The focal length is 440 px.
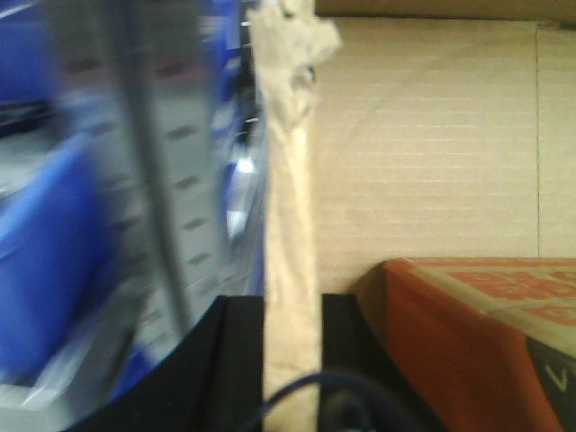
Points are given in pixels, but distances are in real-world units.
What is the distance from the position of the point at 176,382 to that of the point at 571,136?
0.284 meters

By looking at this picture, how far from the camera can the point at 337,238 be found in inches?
10.72

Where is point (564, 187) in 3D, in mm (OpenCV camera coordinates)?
(174, -5, 272)

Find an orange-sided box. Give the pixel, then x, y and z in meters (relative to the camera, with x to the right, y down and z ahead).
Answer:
(469, 332), at (0.078, 0.056, 0.182)

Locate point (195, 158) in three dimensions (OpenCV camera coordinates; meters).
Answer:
(-0.070, -0.032, 0.381)

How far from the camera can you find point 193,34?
1.016 ft

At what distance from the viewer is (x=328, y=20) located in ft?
0.879

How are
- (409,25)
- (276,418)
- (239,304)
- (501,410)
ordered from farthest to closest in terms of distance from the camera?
(409,25), (501,410), (239,304), (276,418)

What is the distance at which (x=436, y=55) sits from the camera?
0.265 metres

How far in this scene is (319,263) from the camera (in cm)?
27.7

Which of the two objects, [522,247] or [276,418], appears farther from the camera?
[522,247]

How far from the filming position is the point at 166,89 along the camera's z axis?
34.6cm

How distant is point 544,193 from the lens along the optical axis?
0.892 ft

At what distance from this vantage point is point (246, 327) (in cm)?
10.0

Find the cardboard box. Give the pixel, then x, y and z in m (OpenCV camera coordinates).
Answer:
[431, 134], at (0.092, -0.037, 0.268)

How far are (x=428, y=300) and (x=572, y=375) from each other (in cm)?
10.3

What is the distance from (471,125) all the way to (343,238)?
4.03 inches

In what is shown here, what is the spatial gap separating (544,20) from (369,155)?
0.425ft

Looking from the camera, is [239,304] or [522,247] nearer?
[239,304]
